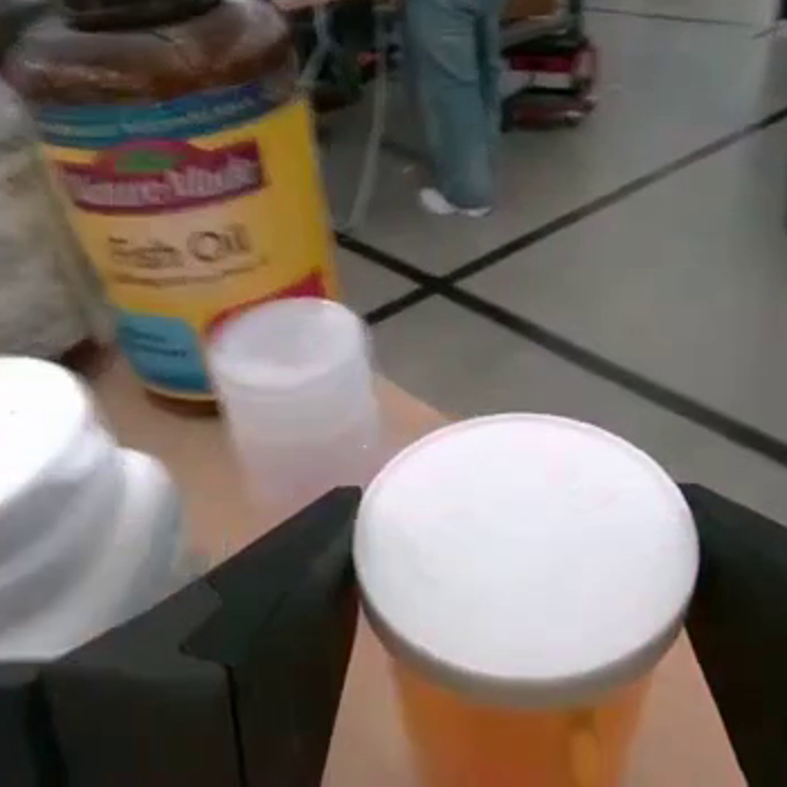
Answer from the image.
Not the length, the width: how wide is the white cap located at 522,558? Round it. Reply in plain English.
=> A gripper closing on the white cap located at 522,558 needs an opening of about 4 centimetres.
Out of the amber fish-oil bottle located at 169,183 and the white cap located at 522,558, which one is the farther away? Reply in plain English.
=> Comparing the amber fish-oil bottle located at 169,183 with the white cap located at 522,558, the object at greater depth is the amber fish-oil bottle.
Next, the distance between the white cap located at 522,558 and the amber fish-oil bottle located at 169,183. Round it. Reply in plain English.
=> distance from the white cap located at 522,558 to the amber fish-oil bottle located at 169,183 is roughly 14 centimetres
